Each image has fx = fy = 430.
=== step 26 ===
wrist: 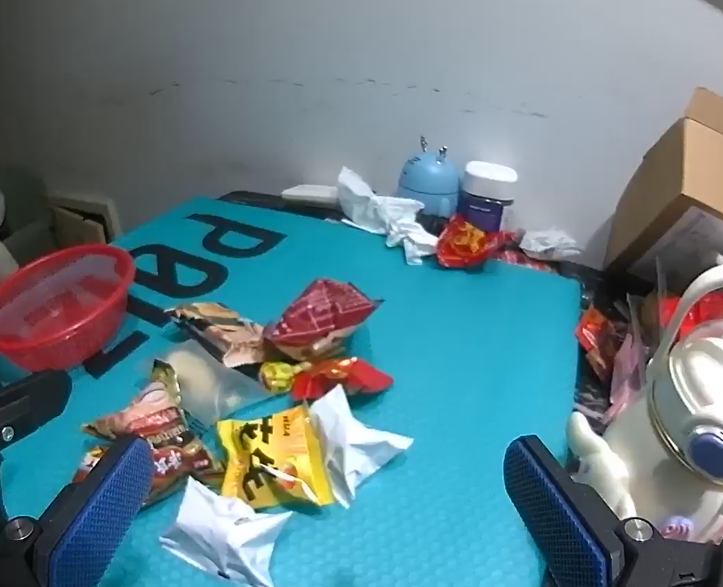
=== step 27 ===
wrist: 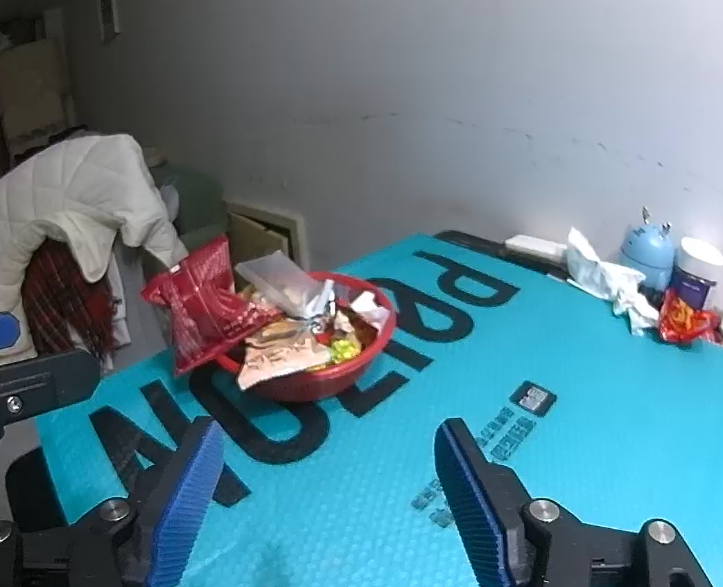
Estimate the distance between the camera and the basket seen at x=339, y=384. around 14.0 inches
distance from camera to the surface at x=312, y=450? around 13.0 inches
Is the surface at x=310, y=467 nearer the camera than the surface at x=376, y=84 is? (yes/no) yes
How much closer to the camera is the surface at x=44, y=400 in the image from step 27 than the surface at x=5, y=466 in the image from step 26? 4.8 inches
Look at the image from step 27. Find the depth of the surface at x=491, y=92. around 24.0 inches
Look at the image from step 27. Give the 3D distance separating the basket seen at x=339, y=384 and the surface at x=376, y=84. around 24.7 inches
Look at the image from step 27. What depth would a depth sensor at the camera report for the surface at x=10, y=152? around 79.4 inches
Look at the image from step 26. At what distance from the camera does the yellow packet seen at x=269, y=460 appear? around 9.1 inches
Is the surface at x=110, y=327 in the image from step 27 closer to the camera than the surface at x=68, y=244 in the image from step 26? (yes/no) yes
